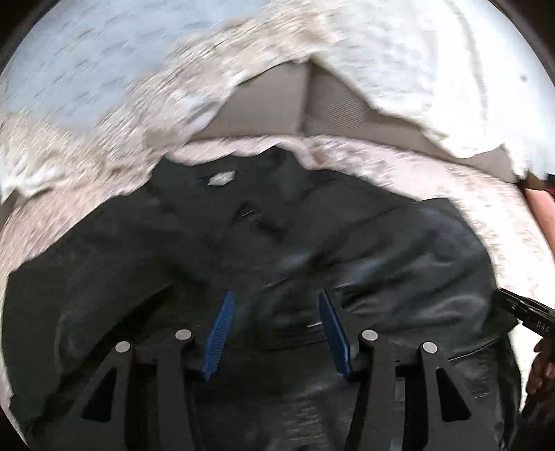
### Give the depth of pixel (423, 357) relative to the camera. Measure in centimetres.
5.5 cm.

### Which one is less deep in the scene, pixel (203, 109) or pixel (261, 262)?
Pixel (261, 262).

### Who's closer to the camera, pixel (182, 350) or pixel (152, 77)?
Pixel (182, 350).

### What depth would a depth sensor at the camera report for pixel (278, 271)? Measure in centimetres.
14.6 cm.

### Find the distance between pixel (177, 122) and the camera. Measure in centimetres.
26.5 cm.

